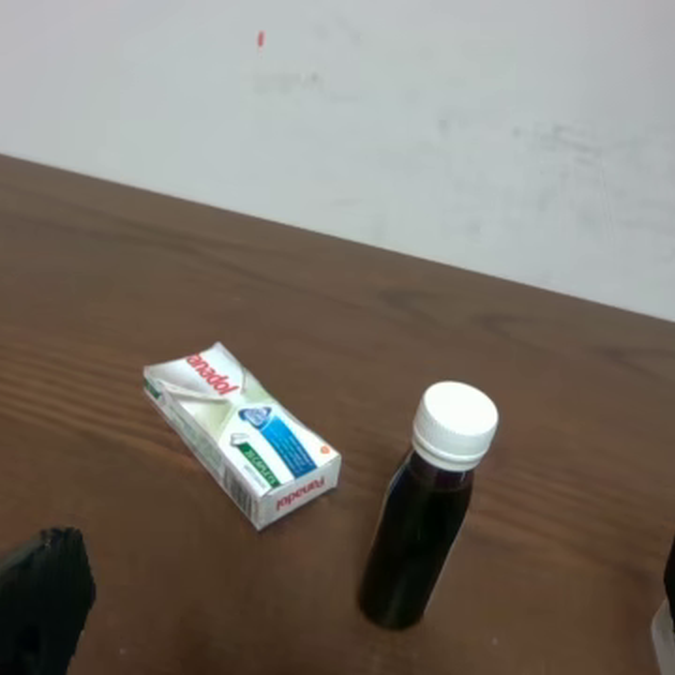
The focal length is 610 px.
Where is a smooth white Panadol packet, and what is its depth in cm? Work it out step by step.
Position in the image: (267, 458)
Opposite edges: (200, 460), (273, 399)
Apparent size = √((273 − 200)² + (460 − 399)²) = 95 px
Actual size ≈ 4.9 cm
Depth = focal length × actual size / apparent size = 610 × 4.9 / 95 = 31.5 cm
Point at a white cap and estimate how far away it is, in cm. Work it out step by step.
Position in the image: (458, 411)
Opposite edges: (440, 468), (468, 384)
Apparent size = √((468 − 440)² + (468 − 384)²) = 89 px
Actual size ≈ 3.4 cm
Depth = focal length × actual size / apparent size = 610 × 3.4 / 89 = 23.3 cm
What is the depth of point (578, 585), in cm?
30.8
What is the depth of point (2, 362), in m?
0.365
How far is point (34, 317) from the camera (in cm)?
41.0
